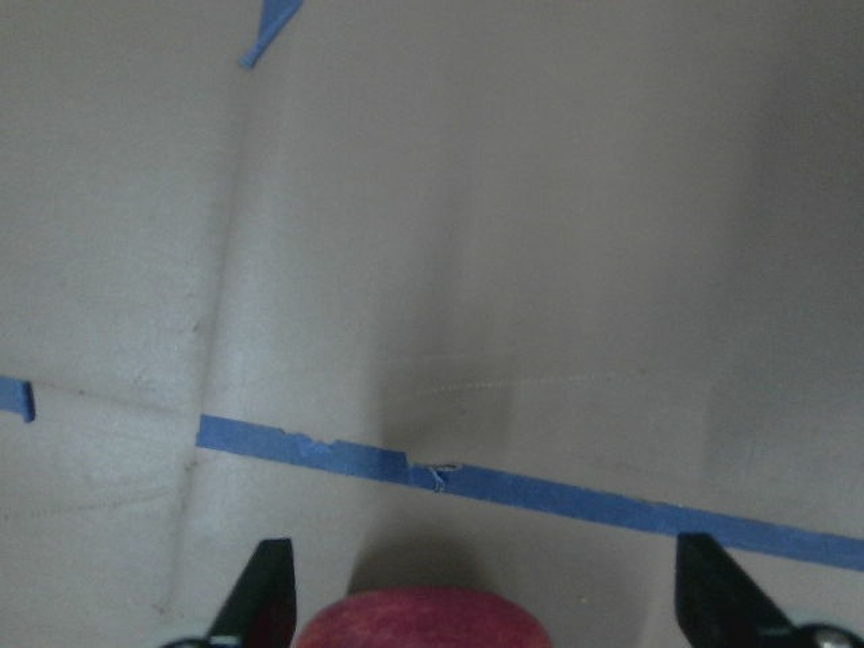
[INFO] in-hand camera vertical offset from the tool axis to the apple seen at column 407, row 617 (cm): down by 1.7
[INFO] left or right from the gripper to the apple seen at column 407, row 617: left
